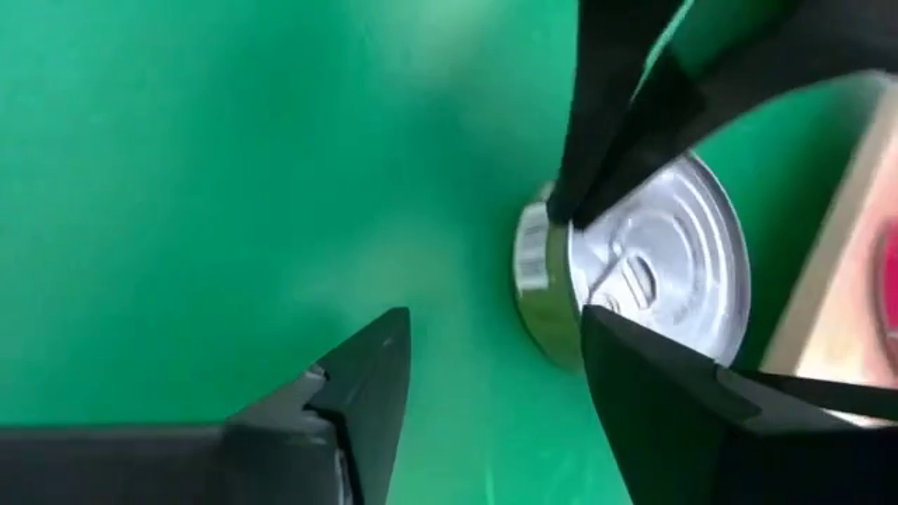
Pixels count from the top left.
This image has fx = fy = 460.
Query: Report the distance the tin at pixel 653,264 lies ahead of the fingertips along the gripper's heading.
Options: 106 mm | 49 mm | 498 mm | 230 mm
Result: 49 mm
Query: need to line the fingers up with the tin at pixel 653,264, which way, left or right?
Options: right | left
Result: right
